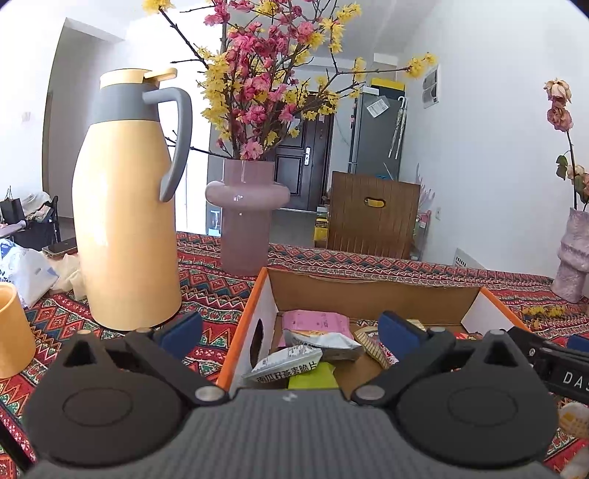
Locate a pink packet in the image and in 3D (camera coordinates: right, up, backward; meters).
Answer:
[317,322], at (0.032, -0.093, -0.324)

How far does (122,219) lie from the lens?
9.90 inches

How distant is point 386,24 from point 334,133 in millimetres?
2352

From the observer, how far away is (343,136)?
13.948 ft

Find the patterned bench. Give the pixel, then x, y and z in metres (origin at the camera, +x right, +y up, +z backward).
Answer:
[210,291], at (-0.126, -0.071, -0.412)

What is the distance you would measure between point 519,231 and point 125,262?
1304mm

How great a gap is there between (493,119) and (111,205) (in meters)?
1.595

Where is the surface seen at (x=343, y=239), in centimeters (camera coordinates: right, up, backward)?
(22.6, 2.7, -118.3)

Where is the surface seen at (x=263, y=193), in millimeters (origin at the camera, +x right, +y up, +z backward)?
(-45, 85, -442)

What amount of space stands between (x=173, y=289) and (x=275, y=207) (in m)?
0.219

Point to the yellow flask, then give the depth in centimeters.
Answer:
[127,221], 25.4 centimeters

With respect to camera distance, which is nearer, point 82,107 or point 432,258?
point 432,258

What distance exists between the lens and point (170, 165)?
0.928 feet

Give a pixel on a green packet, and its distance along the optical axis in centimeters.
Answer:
(312,375), 19.5 centimeters

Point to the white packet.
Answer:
(284, 365)

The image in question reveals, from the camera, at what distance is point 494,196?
107.5cm

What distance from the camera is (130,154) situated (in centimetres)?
24.2

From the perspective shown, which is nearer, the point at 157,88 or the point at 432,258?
the point at 157,88

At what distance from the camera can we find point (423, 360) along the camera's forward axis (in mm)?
73

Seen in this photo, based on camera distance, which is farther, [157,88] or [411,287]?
[411,287]

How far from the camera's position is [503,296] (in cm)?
46.8

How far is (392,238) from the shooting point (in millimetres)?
1146

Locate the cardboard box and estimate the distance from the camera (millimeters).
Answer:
(372, 295), 350 millimeters
